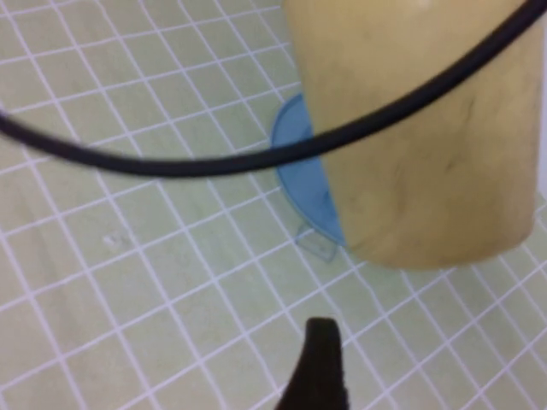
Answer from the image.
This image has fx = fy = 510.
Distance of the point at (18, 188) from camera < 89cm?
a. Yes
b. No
a
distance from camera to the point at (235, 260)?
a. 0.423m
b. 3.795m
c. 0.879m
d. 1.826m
a
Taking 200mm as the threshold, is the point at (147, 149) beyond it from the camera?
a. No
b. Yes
b
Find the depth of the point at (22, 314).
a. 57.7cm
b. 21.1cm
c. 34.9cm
c
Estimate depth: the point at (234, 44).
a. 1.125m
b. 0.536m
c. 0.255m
b
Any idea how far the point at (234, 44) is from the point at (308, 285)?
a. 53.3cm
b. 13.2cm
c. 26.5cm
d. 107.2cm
c
